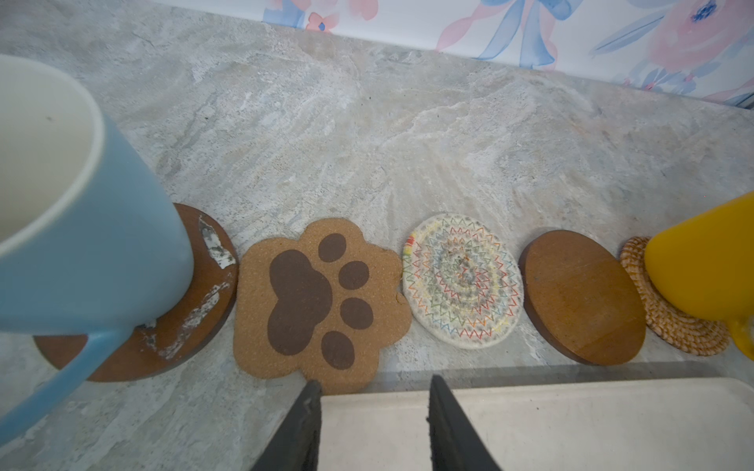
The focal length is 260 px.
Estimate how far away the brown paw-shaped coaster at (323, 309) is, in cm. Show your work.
Actual span ≈ 12.0 cm
Opposite edges: (237, 298), (411, 312)
Span in the image = √((411 − 237)² + (312 − 298)²) = 175 px
Depth = focal length × actual span / span in the image = 260 × 12.0 / 175 = 17.8 cm
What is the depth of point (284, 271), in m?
0.190
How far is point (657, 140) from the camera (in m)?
0.359
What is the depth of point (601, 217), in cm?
27.9
